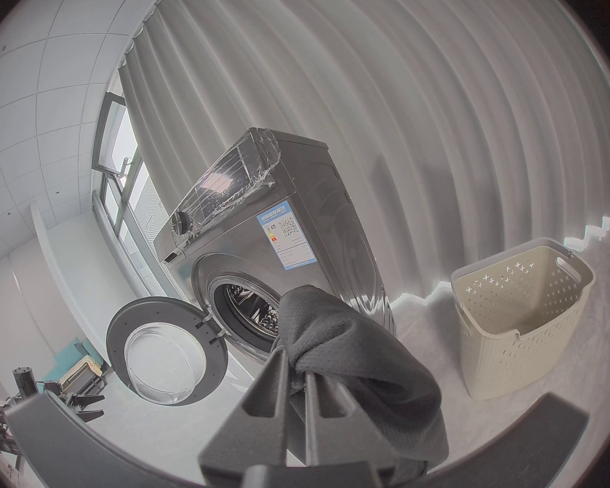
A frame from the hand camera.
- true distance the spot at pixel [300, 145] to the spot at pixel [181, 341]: 67.1 cm
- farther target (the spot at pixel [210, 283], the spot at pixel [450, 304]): The spot at pixel [450, 304]
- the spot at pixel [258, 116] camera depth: 71.1 cm
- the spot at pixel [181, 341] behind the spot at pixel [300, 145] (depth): 10.0 cm
